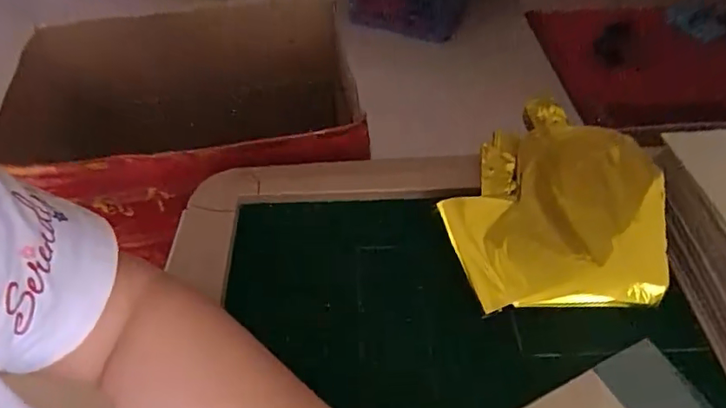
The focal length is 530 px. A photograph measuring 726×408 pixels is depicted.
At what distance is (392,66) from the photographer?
56.4cm

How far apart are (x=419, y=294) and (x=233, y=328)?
221 mm

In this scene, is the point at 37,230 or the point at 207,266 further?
the point at 207,266

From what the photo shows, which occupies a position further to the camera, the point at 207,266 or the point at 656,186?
the point at 207,266

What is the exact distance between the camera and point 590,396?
360mm

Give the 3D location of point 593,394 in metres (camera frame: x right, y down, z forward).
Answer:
(0.156, 0.129, 0.361)

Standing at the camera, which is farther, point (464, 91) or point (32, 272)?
point (464, 91)

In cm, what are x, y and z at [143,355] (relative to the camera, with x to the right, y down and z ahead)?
(-12.9, 8.9, 31.3)

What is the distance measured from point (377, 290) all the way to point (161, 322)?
0.231m

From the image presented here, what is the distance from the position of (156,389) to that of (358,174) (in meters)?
0.261

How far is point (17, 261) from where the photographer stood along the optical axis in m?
0.247

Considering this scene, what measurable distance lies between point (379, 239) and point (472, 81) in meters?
0.257

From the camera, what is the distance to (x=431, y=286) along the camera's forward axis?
1.649 feet

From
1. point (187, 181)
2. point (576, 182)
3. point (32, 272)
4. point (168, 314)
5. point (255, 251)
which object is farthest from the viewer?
point (187, 181)

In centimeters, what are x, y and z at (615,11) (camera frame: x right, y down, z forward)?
(24.7, -18.8, 52.1)

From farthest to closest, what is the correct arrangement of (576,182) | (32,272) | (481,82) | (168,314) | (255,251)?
1. (481,82)
2. (255,251)
3. (576,182)
4. (168,314)
5. (32,272)

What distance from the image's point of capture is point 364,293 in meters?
0.513

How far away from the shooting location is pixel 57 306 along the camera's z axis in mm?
269

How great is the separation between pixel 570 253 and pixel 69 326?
1.142ft

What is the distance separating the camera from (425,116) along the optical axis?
0.682 metres

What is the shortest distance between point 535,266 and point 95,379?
313mm

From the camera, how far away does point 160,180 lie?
0.566 metres

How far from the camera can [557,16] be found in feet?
1.679
